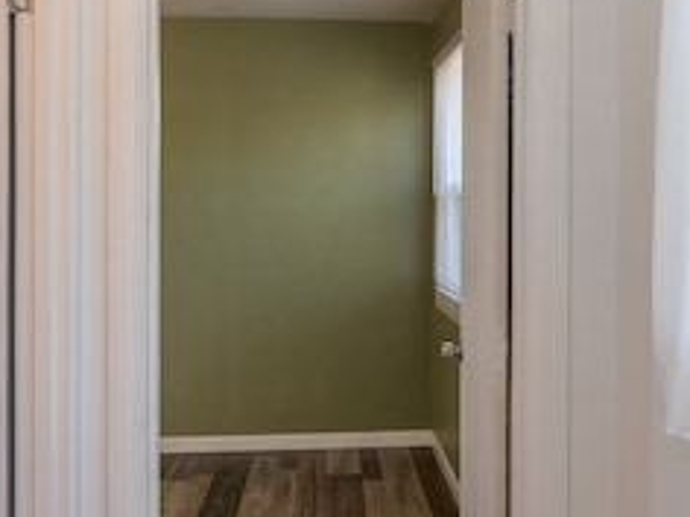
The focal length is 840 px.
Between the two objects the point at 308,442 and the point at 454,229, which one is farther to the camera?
the point at 308,442

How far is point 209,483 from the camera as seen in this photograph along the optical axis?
4.28m

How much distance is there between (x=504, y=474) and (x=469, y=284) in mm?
543

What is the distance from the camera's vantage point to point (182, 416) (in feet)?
15.7

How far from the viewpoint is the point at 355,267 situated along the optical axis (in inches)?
185

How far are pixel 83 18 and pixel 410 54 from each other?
3094mm

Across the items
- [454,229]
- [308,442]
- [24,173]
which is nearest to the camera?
[24,173]

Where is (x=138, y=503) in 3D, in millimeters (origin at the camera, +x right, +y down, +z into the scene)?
(-423, 511, 1870)

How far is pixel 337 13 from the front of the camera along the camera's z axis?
448 cm

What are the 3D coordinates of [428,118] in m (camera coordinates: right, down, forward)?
(0.48, -0.79, 4.64)

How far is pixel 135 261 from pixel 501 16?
1006mm

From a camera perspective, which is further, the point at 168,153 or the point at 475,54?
the point at 168,153

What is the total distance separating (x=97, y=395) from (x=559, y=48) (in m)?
1.23

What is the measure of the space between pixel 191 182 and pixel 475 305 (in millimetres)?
2772

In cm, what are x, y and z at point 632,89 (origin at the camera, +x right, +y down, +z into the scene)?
(61, -36, 170)

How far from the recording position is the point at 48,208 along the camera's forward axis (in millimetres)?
1718

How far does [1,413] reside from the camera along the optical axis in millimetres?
1748

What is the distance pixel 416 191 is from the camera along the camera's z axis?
4.66 metres

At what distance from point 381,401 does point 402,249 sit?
853 millimetres

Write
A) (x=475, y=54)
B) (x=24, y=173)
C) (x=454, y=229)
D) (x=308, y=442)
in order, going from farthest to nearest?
(x=308, y=442) → (x=454, y=229) → (x=475, y=54) → (x=24, y=173)

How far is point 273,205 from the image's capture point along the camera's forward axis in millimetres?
4683

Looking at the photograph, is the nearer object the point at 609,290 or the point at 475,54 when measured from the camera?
the point at 609,290

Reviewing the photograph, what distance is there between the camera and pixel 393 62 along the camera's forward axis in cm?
463
